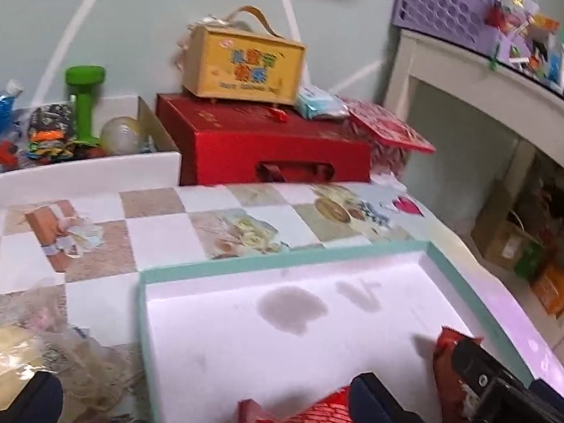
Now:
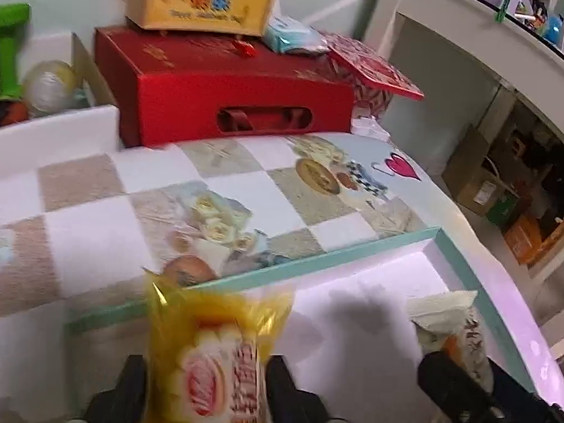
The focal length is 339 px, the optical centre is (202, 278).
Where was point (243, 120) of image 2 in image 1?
[277, 174]
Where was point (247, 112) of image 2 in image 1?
[280, 166]
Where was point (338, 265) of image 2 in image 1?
[340, 261]
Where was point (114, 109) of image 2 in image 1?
[178, 154]
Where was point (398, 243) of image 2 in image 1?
[390, 249]
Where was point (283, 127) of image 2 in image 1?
[310, 179]
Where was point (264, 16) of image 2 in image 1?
[294, 86]
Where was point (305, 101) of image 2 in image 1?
[329, 157]
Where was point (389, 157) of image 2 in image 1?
[397, 199]
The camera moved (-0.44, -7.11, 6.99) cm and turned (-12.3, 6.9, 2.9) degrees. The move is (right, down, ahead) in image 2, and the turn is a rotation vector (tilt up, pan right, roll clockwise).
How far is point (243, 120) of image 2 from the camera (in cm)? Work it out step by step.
Match in image 1: (277, 174)
Lens distortion: too large to triangulate
Estimated depth ≈ 37.0 cm
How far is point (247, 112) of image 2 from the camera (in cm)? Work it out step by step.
Match in image 1: (280, 166)
Lens distortion: too large to triangulate
Estimated depth ≈ 36.8 cm
